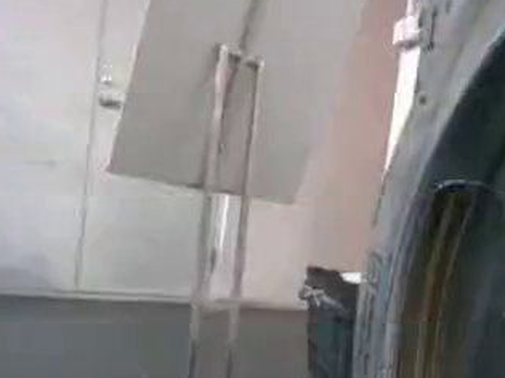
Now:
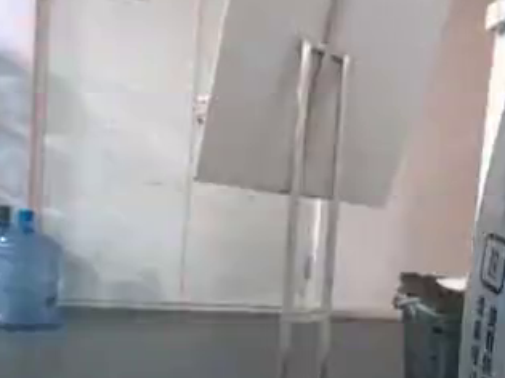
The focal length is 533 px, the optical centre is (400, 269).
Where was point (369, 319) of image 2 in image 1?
[274, 309]
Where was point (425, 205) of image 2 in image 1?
[333, 202]
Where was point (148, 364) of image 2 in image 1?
[43, 352]
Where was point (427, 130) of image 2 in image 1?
[337, 129]
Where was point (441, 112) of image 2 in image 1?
[352, 113]
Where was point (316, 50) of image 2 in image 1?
[233, 56]
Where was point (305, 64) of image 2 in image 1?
[222, 69]
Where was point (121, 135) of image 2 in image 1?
[11, 111]
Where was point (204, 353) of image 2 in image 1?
[103, 342]
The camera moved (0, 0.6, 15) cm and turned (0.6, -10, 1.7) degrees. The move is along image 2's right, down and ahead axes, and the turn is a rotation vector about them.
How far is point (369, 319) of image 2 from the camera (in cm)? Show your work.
In image 1: (274, 309)
Lens distortion: small
With the camera's turn undone = (274, 309) rotated by (-0.6, 10, -1.7) degrees = (370, 316)
Parallax in y = 316 - 319 = -3 px, too small to triangulate
Depth ≈ 362.4 cm
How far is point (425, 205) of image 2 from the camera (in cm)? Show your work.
In image 1: (333, 202)
Lens distortion: small
With the camera's turn undone = (333, 202) rotated by (-0.6, 10, -1.7) degrees = (425, 209)
Parallax in y = 209 - 205 = 4 px, too small to triangulate
Depth ≈ 356.7 cm
